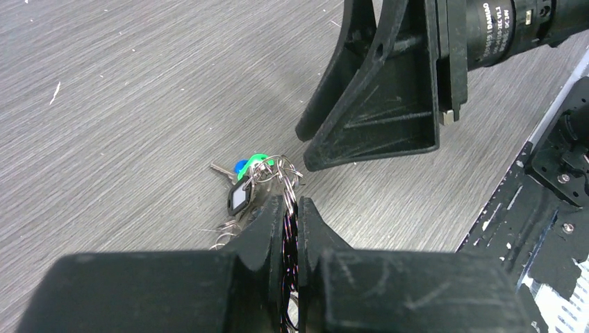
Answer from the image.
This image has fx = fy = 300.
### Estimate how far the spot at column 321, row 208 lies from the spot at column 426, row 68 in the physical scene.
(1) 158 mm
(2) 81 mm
(1) 158 mm

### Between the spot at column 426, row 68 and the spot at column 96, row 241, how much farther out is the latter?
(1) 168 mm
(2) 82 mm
(2) 82 mm

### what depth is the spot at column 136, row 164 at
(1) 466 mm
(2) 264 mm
(2) 264 mm

